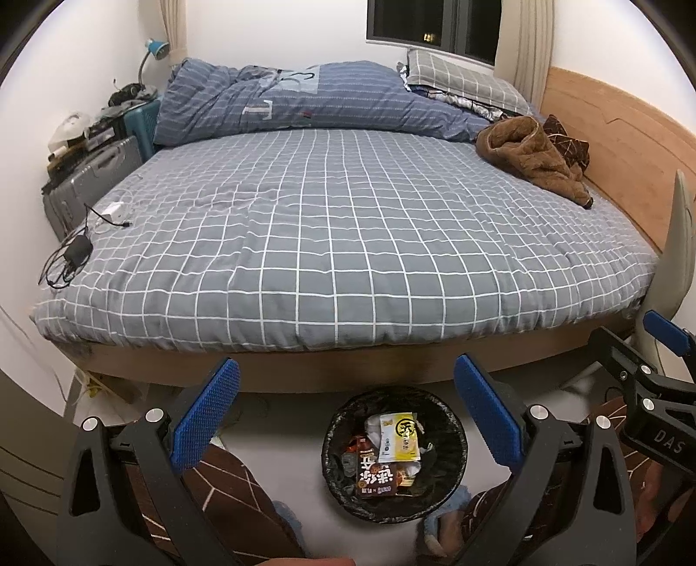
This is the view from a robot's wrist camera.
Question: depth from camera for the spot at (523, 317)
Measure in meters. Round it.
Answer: Estimated at 0.36 meters.

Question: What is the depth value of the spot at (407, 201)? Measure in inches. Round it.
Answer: Looks like 20 inches.

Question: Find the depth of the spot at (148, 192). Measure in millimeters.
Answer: Somewhere near 559 millimeters.

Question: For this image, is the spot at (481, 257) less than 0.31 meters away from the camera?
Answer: No

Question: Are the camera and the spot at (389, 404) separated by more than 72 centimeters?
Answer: No

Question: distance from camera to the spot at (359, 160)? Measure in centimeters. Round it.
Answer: 69 centimeters.

